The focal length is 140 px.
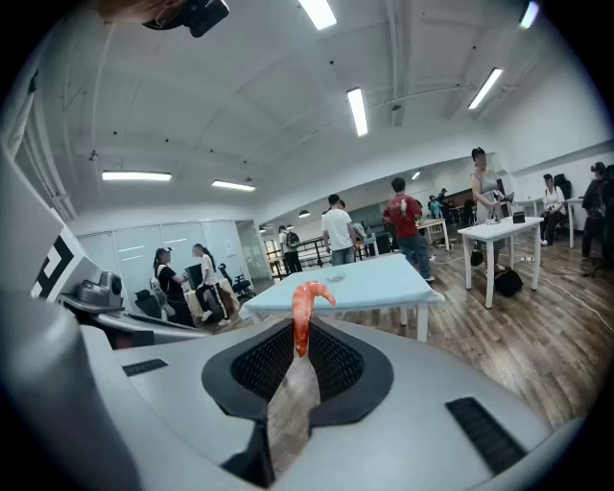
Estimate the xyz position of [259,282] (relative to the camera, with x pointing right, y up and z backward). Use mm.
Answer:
(-1570, -1186, -4715)

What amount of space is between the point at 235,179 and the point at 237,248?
2.109 meters

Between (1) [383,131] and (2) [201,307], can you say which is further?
(1) [383,131]

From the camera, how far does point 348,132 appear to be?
323.7 centimetres

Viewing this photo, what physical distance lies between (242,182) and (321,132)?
2.756 metres

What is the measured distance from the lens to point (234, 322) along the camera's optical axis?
2288 millimetres

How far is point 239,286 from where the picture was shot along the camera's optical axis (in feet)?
10.750

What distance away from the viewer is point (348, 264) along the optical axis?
1391 millimetres

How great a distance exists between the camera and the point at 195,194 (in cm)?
320.2

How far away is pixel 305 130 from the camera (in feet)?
9.670

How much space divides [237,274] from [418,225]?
15.638 ft

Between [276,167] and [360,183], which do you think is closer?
[360,183]

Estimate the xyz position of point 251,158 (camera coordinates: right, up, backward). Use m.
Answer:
(-1.438, 2.354, -3.384)

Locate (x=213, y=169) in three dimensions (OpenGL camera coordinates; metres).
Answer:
(-2.395, 2.024, -3.133)

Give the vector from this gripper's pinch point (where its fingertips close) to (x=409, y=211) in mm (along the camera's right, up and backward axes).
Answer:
(1398, 538, -1592)

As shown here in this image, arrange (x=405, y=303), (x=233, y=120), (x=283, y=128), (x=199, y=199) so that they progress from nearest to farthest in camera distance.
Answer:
(x=405, y=303) < (x=233, y=120) < (x=283, y=128) < (x=199, y=199)

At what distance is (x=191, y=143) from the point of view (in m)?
2.091

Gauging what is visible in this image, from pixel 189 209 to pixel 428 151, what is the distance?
242.07 inches

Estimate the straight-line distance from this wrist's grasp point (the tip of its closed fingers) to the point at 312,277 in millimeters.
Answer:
1234

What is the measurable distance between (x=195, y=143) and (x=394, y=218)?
3921mm

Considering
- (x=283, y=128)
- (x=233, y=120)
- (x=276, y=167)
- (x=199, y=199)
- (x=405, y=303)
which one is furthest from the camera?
(x=276, y=167)

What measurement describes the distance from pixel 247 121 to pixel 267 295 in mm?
3193

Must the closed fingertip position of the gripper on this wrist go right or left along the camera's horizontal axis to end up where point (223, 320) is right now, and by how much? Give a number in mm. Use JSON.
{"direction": "left", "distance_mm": 1499}

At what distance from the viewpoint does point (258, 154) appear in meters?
3.335

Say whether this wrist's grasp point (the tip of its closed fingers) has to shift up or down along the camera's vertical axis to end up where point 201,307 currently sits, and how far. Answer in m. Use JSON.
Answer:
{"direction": "down", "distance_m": 1.096}

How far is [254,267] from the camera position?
194.85 inches

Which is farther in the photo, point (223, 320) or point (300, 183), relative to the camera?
point (300, 183)
